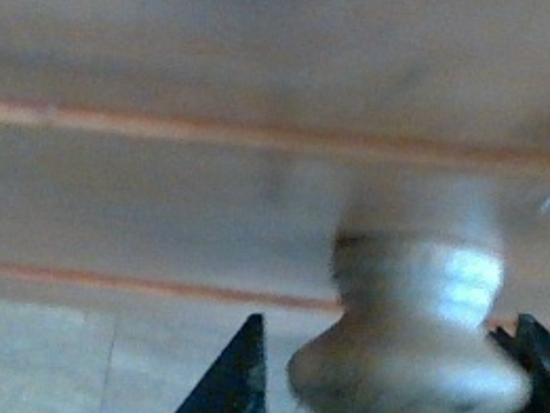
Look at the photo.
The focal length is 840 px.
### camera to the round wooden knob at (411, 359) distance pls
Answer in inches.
3.0 inches.

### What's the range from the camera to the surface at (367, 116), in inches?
2.8 inches.

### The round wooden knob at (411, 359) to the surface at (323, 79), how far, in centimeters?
2.7 centimeters.

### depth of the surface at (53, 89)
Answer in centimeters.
7.3 centimeters.

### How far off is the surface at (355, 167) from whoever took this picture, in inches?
2.9 inches.

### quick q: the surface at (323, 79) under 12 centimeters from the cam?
Yes.

